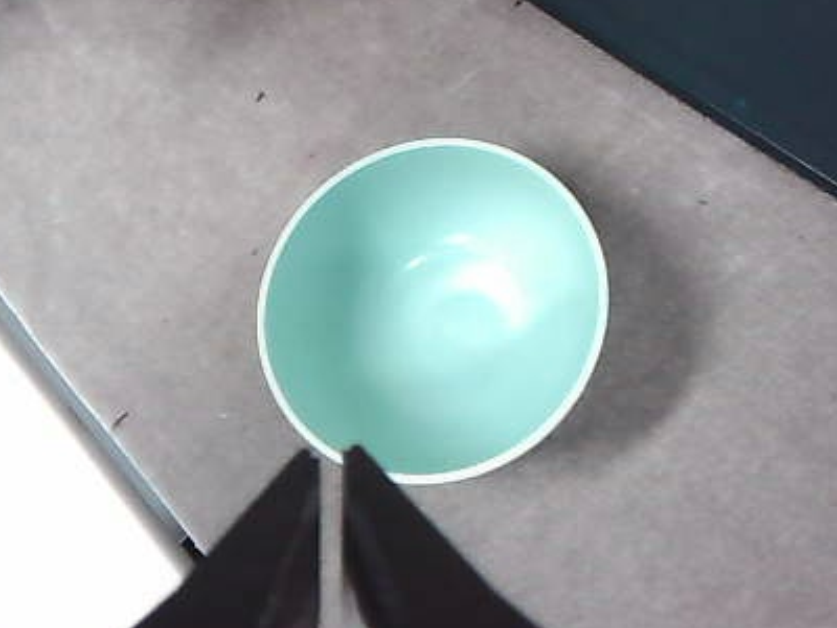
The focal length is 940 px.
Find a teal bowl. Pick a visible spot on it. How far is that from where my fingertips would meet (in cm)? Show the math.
Where the fingertips would meet: pixel (334, 479), depth: about 12.3 cm
Teal bowl: pixel (432, 296), depth: about 37.1 cm
Forward = object depth - fingertip depth = 37.1 - 12.3 = 24.8 cm
Right of the fingertips: about 4.1 cm
Down from the fingertips: about -1.2 cm
Total distance = sqrt(forward^2 + right^2 + down^2) = sqrt(24.8^2 + 4.1^2 + (-1.2)^2) = 25.2 cm
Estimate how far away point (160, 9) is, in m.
0.477
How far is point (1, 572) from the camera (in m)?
0.397
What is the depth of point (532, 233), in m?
0.344
